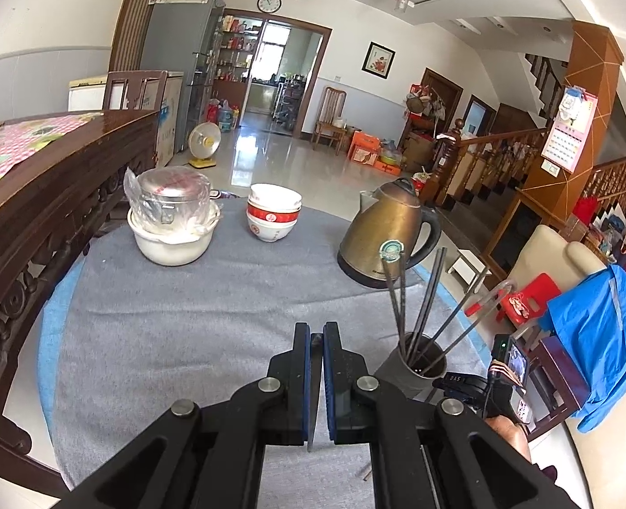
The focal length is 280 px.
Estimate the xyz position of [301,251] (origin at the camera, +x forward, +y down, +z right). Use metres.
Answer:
(0.619, -0.006, -0.027)

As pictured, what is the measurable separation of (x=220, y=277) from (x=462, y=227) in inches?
109.43

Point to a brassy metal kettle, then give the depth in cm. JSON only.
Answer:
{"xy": [384, 230], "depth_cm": 53.2}

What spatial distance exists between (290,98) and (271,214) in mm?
4430

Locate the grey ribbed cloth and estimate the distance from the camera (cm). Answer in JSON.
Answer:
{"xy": [204, 311], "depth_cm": 41.2}

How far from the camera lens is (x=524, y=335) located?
1.464 m

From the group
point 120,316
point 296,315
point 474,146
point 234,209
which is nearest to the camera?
point 120,316

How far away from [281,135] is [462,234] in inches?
122.51

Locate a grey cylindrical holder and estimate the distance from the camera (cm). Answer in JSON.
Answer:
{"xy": [420, 365], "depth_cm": 35.7}

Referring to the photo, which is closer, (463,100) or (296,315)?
(296,315)

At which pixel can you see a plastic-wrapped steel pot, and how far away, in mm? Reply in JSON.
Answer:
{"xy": [175, 196], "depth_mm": 398}

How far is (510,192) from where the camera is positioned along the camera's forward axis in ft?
9.059

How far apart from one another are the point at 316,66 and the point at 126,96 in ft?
11.530

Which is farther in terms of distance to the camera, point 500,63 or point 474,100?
point 474,100

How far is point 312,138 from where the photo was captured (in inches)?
163.80

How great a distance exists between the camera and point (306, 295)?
510 millimetres

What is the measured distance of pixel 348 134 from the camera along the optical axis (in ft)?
13.426

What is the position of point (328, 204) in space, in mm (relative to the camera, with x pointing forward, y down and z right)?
(2417, -441, 141)

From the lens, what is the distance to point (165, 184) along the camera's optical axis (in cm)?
40.2

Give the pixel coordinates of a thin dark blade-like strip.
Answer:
[311,418]

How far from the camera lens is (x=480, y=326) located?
1.539 metres

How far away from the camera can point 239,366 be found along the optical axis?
352mm
